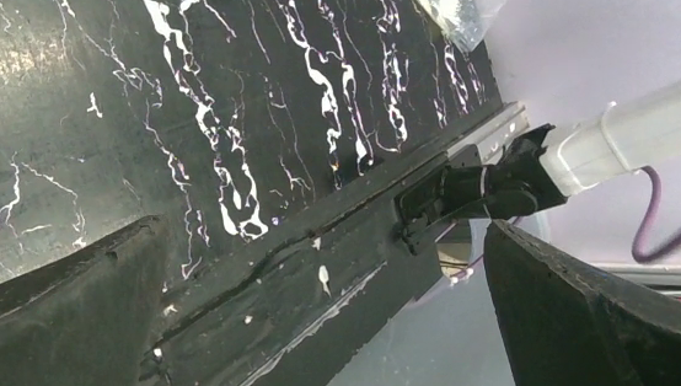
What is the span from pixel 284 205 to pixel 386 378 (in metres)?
0.215

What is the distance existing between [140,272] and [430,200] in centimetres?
50.6

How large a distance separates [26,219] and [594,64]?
2.412 ft

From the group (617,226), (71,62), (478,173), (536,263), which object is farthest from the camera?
(617,226)

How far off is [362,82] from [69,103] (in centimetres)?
29.8

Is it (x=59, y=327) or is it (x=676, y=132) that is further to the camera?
(x=676, y=132)

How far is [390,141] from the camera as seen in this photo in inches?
22.65

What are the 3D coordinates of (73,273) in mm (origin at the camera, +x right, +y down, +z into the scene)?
(-49, 15, 98)

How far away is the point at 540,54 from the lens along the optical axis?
0.792 meters

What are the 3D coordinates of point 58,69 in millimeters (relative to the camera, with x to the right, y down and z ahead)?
(-172, -75, 316)

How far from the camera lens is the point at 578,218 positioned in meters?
0.860

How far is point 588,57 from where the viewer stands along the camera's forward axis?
753mm

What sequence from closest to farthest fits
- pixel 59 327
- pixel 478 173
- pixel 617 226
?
1. pixel 59 327
2. pixel 478 173
3. pixel 617 226

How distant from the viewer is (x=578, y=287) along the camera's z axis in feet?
0.311

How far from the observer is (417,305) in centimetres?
59.0

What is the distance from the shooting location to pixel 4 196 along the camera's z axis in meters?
0.291

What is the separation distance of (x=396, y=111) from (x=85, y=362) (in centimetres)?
51.4

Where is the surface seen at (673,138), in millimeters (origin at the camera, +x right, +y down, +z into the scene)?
(277, -46, 441)

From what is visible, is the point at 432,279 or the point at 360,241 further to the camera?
the point at 432,279

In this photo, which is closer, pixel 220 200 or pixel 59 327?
pixel 59 327

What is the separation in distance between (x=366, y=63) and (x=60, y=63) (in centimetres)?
31.4

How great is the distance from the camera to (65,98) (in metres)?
0.318

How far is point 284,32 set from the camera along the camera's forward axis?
464 millimetres
